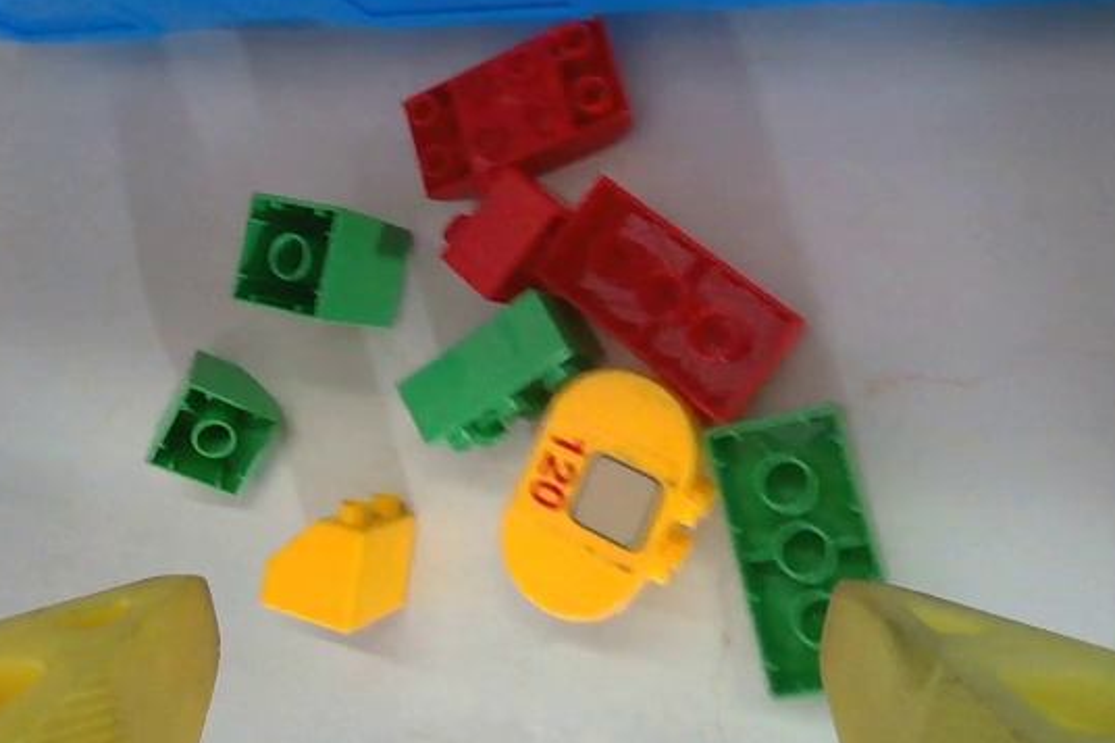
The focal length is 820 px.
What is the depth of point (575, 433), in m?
0.201
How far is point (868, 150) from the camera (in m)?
0.208
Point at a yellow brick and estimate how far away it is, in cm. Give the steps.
Position in the image: (335, 577)
Endpoints: (278, 551), (408, 570)
Apparent span = sqrt((408 - 278)**2 + (570 - 551)**2) = 131 px
True span ~ 3.9 cm
Depth = focal length * true span / apparent span = 820 * 3.9 / 131 = 24.4 cm
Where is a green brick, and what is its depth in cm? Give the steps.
Position in the image: (789, 483)
Endpoints: (740, 566), (869, 533)
Apparent span = sqrt((869 - 740)**2 + (566 - 533)**2) = 133 px
True span ~ 3.0 cm
Depth = focal length * true span / apparent span = 820 * 3.0 / 133 = 18.5 cm
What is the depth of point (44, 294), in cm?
32.6
